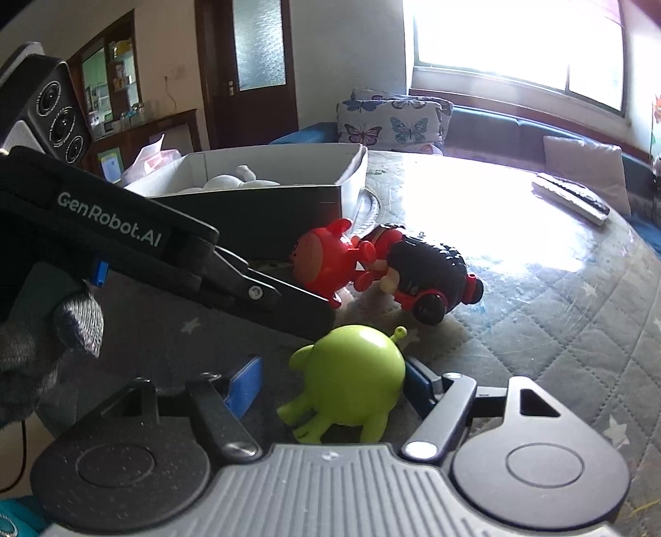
The camera sees the point at 307,52 at a depth of 165 cm.
The estimated distance from the point at 312,241 to the point at 300,398 is 12 cm.
Looking at the point at 154,276 and the point at 343,253, the one further back is the point at 343,253.
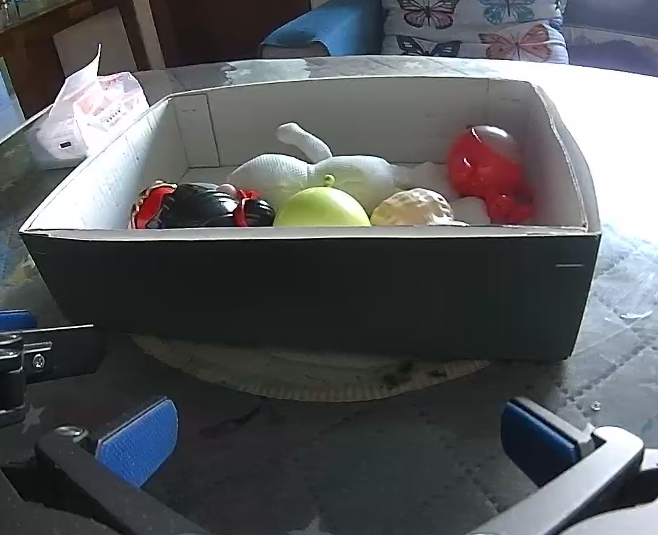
The camera sees the point at 394,252 at a depth of 19 cm.
The estimated distance from the point at 479,233 to the point at 230,529 is 16 cm.
Looking at the point at 650,305 and the point at 479,233, the one further back is the point at 650,305.
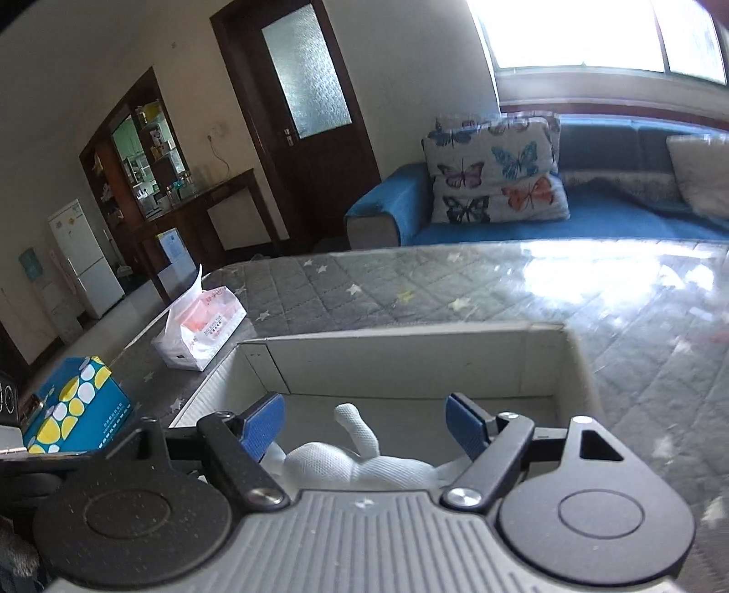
The camera sees the point at 364,133 at a depth of 178 cm.
The estimated distance from the point at 569,221 to the point at 117,261 is 486 cm.
Looking at the point at 305,483 and the point at 184,321, the one further back is the point at 184,321.
